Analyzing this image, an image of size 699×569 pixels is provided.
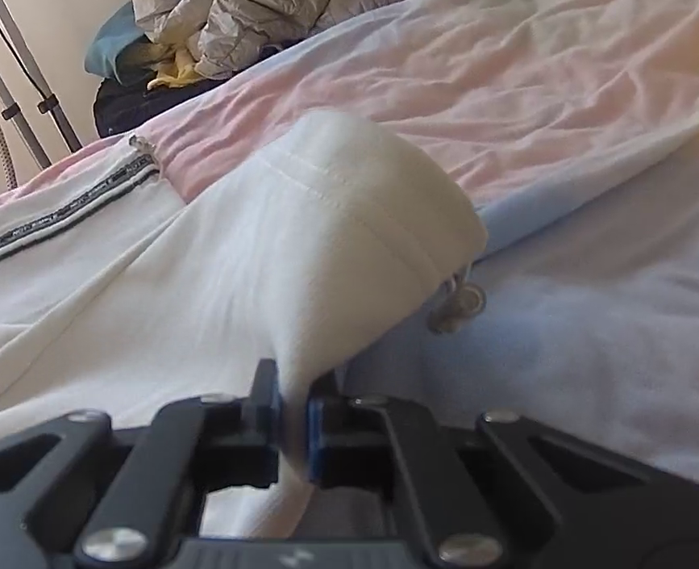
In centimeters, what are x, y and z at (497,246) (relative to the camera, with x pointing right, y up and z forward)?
(6.8, 1.7, 27.3)

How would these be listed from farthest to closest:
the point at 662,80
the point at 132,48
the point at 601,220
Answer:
1. the point at 132,48
2. the point at 662,80
3. the point at 601,220

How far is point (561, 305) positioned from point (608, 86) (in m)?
0.211

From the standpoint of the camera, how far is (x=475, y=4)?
0.509 m

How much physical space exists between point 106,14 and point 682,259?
5.061ft

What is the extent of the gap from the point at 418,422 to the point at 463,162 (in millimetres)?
282

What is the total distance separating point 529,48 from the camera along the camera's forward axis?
43.9 centimetres

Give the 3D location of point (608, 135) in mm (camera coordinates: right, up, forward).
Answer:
(160, 87, 336)

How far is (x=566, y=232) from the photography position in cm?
27.6

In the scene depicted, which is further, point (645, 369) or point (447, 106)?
point (447, 106)

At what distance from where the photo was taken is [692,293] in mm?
233

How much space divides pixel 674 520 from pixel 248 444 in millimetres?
64

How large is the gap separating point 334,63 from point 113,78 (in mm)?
949

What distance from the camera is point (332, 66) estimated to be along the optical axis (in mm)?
485

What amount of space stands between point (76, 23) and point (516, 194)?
149.6cm

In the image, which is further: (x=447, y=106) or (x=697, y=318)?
(x=447, y=106)

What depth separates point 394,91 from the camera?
0.440m

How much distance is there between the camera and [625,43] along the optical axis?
0.397 m

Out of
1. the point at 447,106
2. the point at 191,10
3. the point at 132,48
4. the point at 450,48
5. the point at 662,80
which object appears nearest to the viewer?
the point at 662,80

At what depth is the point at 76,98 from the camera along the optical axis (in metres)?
1.429

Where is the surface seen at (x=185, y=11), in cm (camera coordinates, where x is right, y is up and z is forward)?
(-31.5, 52.9, 105.7)

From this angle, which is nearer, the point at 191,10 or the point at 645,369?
the point at 645,369

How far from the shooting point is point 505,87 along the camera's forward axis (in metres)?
0.417
